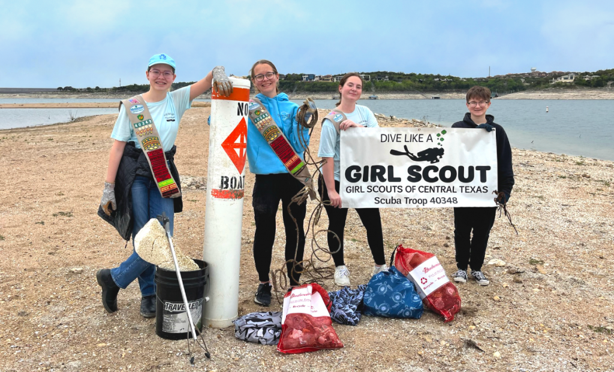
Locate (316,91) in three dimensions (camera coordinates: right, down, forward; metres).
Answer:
(1.51, -15.40, 75.75)

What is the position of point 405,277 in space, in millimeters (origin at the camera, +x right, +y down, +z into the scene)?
(944, 877, 4484)

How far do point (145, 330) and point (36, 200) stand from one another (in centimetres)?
619

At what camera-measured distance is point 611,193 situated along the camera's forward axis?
382 inches

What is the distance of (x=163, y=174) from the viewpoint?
12.8 ft

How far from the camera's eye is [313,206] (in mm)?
8789

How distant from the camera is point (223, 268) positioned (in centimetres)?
395

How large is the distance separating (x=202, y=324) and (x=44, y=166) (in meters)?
10.8

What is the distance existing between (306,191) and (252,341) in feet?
4.46

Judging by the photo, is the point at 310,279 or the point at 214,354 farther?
the point at 310,279

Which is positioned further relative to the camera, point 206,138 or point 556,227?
point 206,138

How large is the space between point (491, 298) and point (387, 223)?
118 inches

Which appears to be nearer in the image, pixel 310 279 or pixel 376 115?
pixel 310 279

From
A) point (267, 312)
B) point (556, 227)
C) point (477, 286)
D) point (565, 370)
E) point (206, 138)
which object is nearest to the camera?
point (565, 370)

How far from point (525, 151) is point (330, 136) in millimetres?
14398

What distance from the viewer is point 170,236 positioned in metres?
3.68

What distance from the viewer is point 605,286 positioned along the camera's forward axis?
5020 millimetres

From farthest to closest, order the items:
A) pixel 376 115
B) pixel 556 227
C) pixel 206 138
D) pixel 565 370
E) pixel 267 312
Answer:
pixel 376 115
pixel 206 138
pixel 556 227
pixel 267 312
pixel 565 370

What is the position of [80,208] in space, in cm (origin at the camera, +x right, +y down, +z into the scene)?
(-402, 39, 828)

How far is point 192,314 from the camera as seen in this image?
147 inches

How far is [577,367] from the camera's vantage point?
11.4 ft

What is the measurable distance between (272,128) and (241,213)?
2.58 ft

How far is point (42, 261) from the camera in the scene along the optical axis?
5.64 meters
